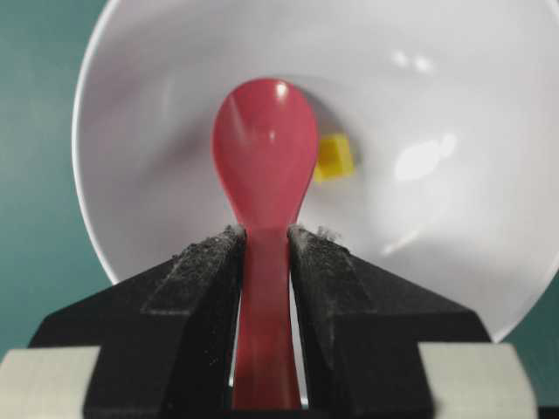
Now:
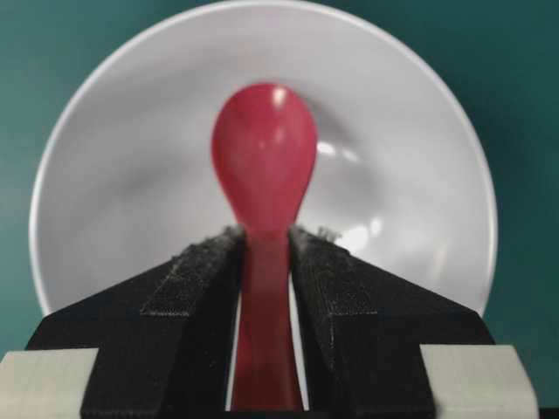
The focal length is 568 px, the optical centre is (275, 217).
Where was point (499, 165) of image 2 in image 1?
out of view
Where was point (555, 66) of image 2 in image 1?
out of view
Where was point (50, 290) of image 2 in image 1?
[91, 208]
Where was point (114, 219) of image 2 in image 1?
[155, 136]
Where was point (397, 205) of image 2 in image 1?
[461, 127]
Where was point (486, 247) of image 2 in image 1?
out of view
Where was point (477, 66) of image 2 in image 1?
out of view
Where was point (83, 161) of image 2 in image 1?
[122, 72]
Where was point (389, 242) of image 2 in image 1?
[450, 167]
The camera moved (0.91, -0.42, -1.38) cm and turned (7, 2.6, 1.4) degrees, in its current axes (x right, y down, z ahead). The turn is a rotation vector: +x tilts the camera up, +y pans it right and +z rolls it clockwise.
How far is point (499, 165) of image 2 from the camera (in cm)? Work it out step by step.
Same point in image 1: out of view, so can't triangulate
Estimated depth ≈ 25.0 cm
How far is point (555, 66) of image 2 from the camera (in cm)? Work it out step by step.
Same point in image 1: out of view, so can't triangulate
Estimated depth ≈ 25.1 cm
